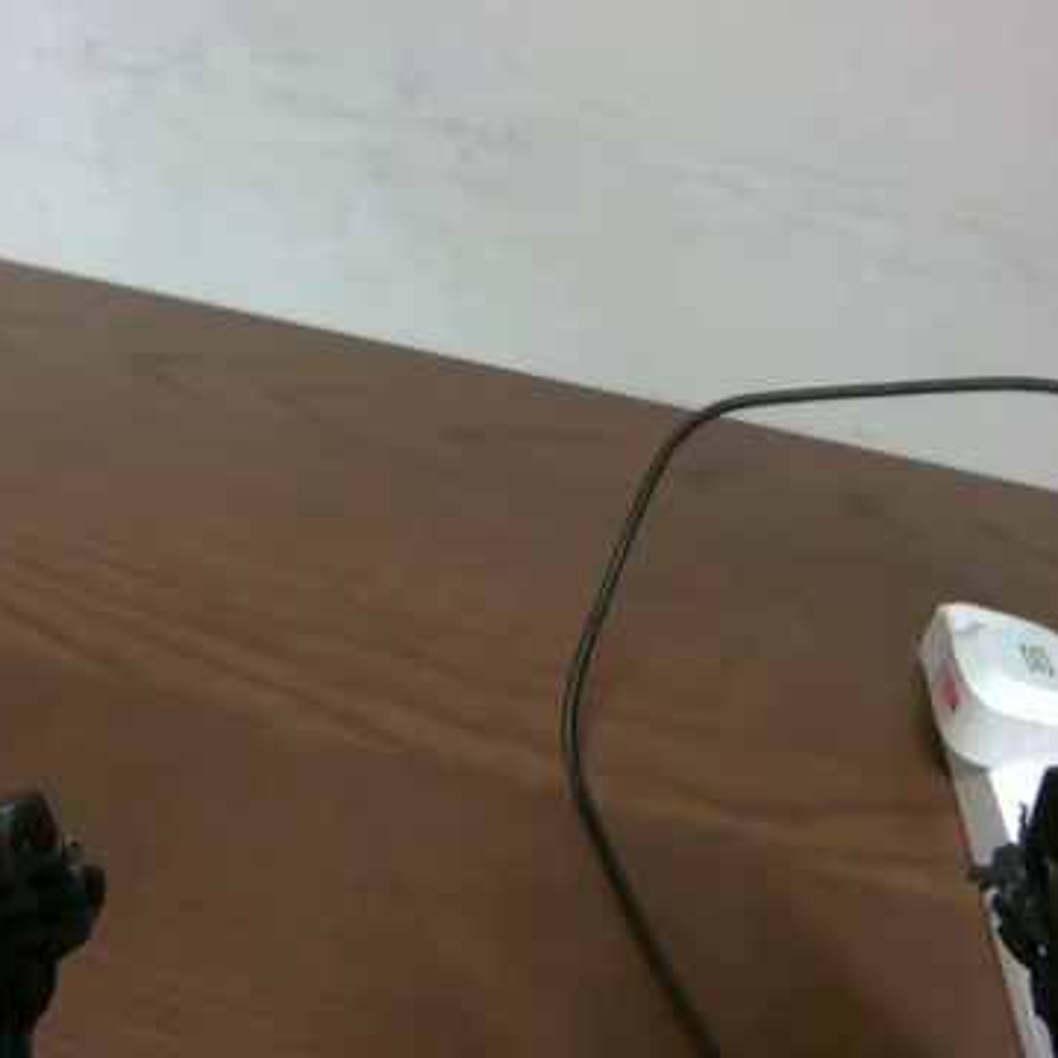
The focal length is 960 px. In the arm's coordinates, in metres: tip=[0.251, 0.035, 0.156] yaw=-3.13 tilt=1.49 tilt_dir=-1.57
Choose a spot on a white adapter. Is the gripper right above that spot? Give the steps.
White adapter: pixel (1038, 715)
Where the gripper would land: below the picture
Gap right in the picture: about 0.188 m
Gap up in the picture: about 0.182 m
Picture right, in the arm's axes = (cos(yaw), sin(yaw)) = (cos(-3.13), sin(-3.13)) = (-1.000, -0.012)
Picture up, in the arm's axes = (-sin(yaw), cos(yaw)) = (0.012, -1.000)
Move = gap right * picture right + gap up * picture up = 0.188 * (-1.000, -0.012) + 0.182 * (0.012, -1.000) = (-0.186, -0.184) m
Target = tip + move = (0.251, 0.035) + (-0.186, -0.184) = (0.065, -0.149) m
Length of the move = sqrt((-0.186)^2 + (-0.184)^2) = 0.262 m
Lined up (within 0.02 m)? 0.262 >= 0.02, so no
